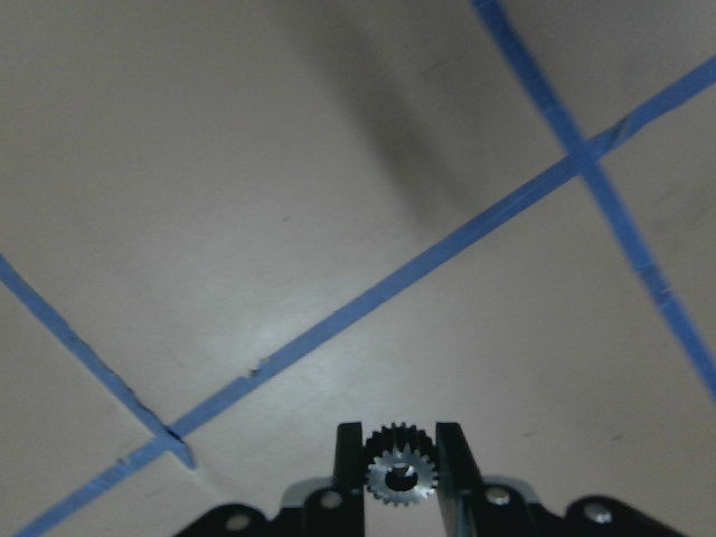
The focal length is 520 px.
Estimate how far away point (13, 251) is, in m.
0.218
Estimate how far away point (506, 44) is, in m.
0.184
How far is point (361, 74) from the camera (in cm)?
19.0
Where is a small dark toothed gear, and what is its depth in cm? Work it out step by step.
Location: (401, 478)
Opposite edges: (399, 425), (402, 503)
Span in the image = sqrt((402 - 399)^2 + (503 - 425)^2) = 78 px
Real span ≈ 2.0 cm
Depth = focal length * real span / span in the image = 520 * 2.0 / 78 = 13.3 cm
